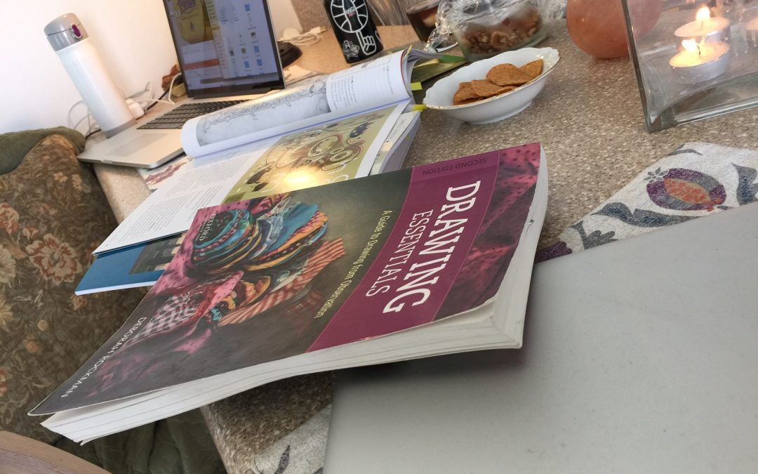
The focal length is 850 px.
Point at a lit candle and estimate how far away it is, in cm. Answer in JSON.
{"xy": [700, 62], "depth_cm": 66.5}
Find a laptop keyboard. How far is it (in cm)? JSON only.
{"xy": [187, 114], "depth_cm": 131.2}
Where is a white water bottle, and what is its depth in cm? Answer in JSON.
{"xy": [88, 74], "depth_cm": 136.7}
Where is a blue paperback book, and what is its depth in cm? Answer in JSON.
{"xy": [130, 266], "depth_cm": 72.4}
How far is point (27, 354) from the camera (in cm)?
127.0
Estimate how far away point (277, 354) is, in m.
0.496
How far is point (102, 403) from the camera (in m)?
0.517
